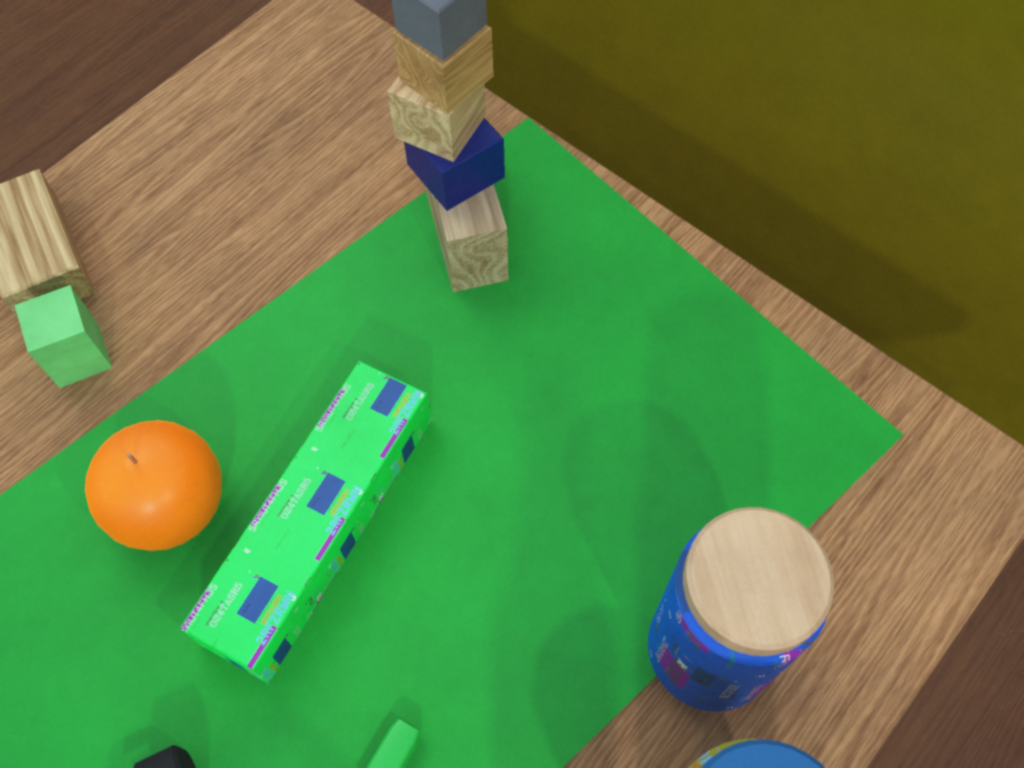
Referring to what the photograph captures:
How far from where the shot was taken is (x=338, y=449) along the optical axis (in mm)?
583

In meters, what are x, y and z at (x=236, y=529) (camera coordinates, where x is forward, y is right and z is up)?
(0.602, -0.159, -0.084)

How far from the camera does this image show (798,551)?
0.448m

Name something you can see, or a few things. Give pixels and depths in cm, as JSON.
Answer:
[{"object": "block", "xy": [36, 243], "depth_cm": 65.6}, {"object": "box", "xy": [309, 522], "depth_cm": 56.4}]

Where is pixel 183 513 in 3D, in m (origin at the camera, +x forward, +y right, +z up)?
(0.556, -0.175, -0.069)

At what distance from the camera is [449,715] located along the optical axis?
1.818ft

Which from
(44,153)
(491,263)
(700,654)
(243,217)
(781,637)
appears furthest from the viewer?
(44,153)

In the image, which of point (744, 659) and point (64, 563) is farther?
point (64, 563)

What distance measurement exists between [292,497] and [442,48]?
0.822 feet

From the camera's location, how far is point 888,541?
0.596 meters

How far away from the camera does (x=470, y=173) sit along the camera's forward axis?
616mm

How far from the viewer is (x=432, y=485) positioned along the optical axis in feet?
2.011

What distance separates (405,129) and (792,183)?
1.318ft

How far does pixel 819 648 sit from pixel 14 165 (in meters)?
1.513

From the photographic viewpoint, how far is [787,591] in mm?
440

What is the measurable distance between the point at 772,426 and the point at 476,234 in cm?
21.2

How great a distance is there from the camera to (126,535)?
1.819 feet

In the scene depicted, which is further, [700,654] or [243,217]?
[243,217]
